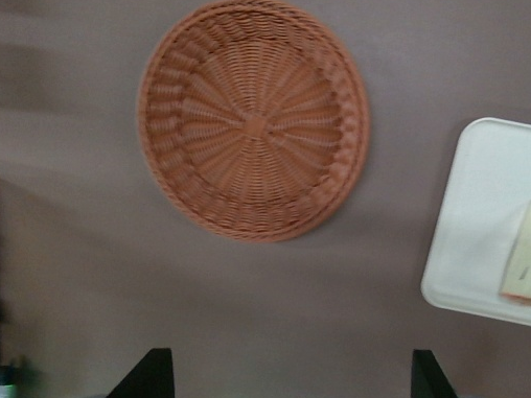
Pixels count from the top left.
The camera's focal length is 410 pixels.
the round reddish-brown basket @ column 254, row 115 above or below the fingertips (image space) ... above
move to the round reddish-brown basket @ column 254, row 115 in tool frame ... 8.0 centimetres to the left, 13.4 centimetres up and 40.1 centimetres forward
